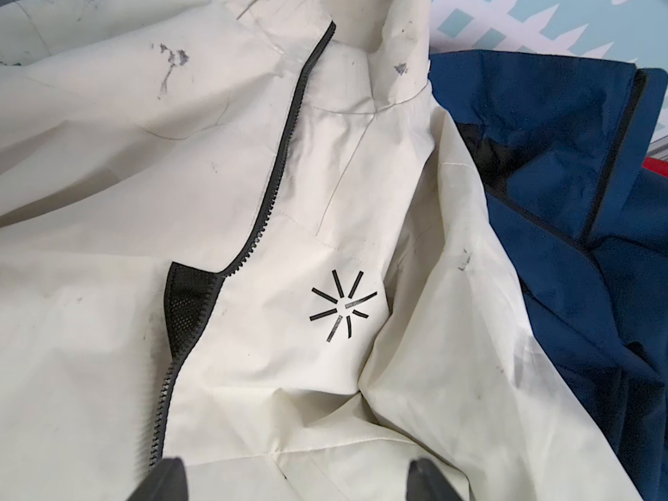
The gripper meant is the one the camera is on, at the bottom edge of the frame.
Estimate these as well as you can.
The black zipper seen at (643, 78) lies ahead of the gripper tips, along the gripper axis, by 29.5 centimeters.
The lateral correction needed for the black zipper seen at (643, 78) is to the right.
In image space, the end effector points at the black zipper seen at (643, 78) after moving up.
